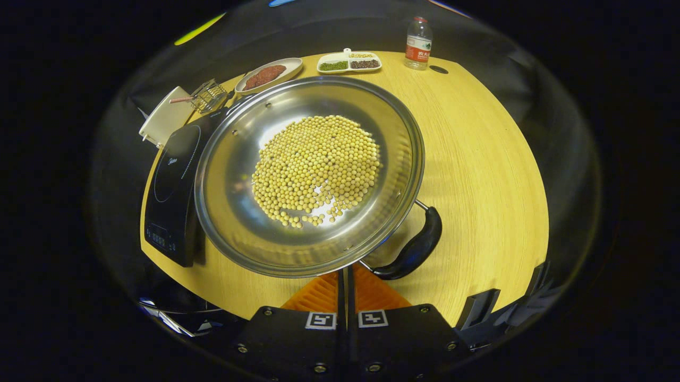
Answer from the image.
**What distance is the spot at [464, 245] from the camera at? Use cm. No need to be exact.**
17 centimeters.

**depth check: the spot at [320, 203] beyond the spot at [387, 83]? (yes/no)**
No.

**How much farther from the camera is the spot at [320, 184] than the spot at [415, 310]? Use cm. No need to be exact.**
13 centimeters.

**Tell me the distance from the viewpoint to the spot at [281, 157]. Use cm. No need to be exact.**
21 centimeters.

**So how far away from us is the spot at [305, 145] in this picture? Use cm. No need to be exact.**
21 centimeters.

